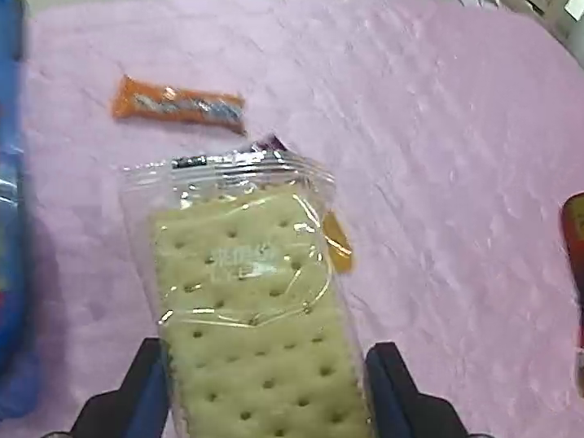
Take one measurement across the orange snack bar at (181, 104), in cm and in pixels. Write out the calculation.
True size ≈ 10.9 cm
Opposite edges: (113, 96), (244, 113)
Apparent size = √((244 − 113)² + (113 − 96)²) = 132 px
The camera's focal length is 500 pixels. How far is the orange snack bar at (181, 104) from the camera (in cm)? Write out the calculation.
Distance = focal length × true size / apparent size = 500 × 10.9 / 132 = 41.3 cm
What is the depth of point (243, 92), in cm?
43.6
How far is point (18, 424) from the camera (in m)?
0.240
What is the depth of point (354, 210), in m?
0.383
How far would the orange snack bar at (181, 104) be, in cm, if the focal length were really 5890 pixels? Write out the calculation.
Distance = focal length × true size / apparent size = 5890 × 10.9 / 132 = 486.4 cm
